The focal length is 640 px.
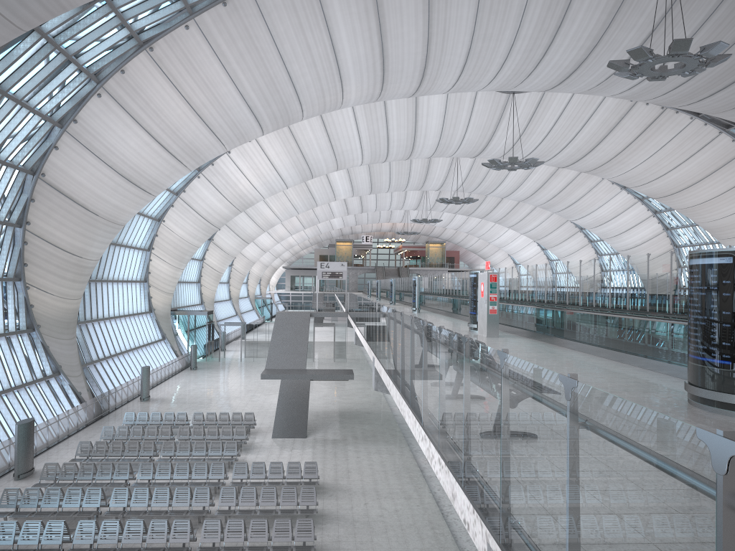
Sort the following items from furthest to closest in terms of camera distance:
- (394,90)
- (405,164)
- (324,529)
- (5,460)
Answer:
(405,164)
(394,90)
(5,460)
(324,529)

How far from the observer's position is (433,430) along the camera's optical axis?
18.6ft

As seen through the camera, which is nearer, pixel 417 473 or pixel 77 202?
pixel 417 473

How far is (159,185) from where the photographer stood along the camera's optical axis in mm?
30413

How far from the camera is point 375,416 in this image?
102 ft

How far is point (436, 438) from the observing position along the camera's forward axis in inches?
217

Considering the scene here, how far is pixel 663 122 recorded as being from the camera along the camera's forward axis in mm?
43766

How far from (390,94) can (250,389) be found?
62.3 feet

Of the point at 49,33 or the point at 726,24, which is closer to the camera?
the point at 49,33

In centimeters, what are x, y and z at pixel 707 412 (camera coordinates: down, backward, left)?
(157, -727, -388)

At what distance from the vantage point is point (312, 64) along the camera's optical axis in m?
27.2

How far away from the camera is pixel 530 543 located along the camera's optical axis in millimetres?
2943

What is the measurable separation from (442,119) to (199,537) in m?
34.6

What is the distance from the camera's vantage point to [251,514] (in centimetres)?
1656

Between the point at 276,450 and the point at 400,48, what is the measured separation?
57.6ft

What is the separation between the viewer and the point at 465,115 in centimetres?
4422

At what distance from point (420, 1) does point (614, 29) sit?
890 cm

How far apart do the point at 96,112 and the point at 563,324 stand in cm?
1963

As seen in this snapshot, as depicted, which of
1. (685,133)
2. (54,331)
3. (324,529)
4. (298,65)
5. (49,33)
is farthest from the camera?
(685,133)

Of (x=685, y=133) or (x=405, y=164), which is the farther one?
(x=405, y=164)

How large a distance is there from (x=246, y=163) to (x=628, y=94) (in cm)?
2446

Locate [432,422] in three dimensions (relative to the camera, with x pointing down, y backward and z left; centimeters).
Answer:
(132, -574, -59)

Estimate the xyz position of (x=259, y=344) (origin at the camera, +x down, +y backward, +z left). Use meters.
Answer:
(5.62, -52.15, 8.85)
